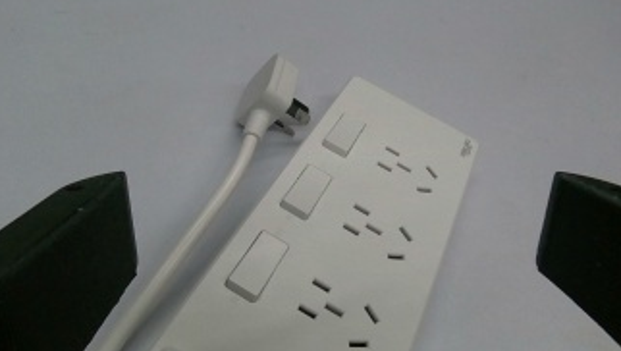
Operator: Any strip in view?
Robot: Yes.
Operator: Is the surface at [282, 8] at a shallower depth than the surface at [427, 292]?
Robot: No.
